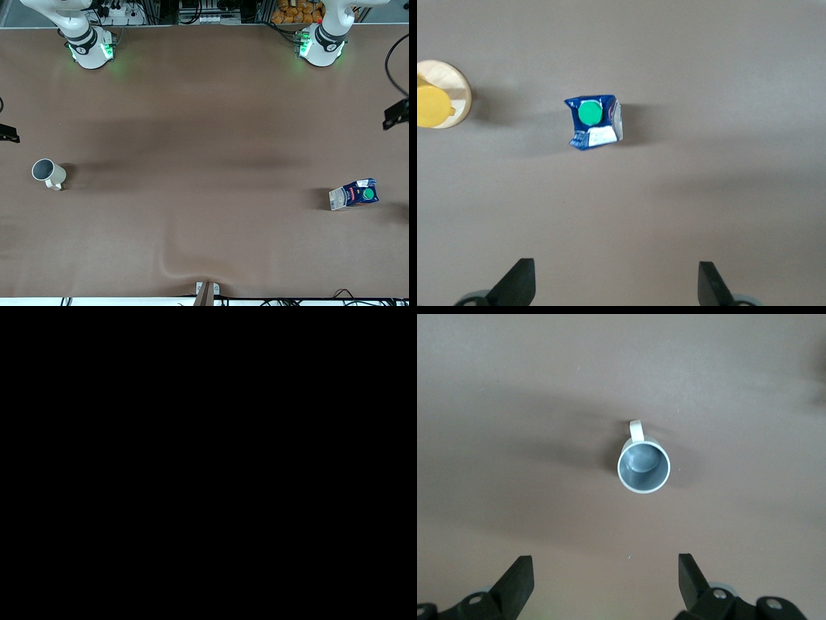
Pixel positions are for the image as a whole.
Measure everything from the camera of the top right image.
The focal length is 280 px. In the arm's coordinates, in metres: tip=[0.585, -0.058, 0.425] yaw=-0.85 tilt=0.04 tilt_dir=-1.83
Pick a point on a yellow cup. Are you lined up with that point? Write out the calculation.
Yellow cup: at (425, 105)
Spot straight below the gripper: (625, 176)
Offset right in the image ≈ -0.295 m
Offset up in the image ≈ 0.135 m
Image right, in the arm's axes = (cos(yaw), sin(yaw)) = (cos(-0.85), sin(-0.85)) = (0.660, -0.751)
Image up, in the arm's axes = (-sin(yaw), cos(yaw)) = (0.751, 0.660)
Move = offset right · image right + offset up · image up = -0.295 · (0.660, -0.751) + 0.135 · (0.751, 0.660) = (-0.093, 0.311) m
New position = tip + move = (0.585, -0.058) + (-0.093, 0.311) = (0.492, 0.253) m
Length of the move = √((-0.093)² + 0.311²) = 0.325 m
Lined up (within 0.02 m)? 0.325 ≥ 0.02, so no
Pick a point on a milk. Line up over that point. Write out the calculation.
Milk: at (593, 122)
Spot straight below the gripper: (625, 176)
Offset right in the image ≈ -0.038 m
Offset up in the image ≈ 0.102 m
Image right, in the arm's axes = (cos(yaw), sin(yaw)) = (cos(-0.85), sin(-0.85)) = (0.660, -0.751)
Image up, in the arm's axes = (-sin(yaw), cos(yaw)) = (0.751, 0.660)
Move = offset right · image right + offset up · image up = -0.038 · (0.660, -0.751) + 0.102 · (0.751, 0.660) = (0.052, 0.096) m
New position = tip + move = (0.585, -0.058) + (0.052, 0.096) = (0.637, 0.038) m
Length of the move = √(0.052² + 0.096²) = 0.109 m
Lined up to begin with (within 0.02 m)? 0.109 ≥ 0.02, so no
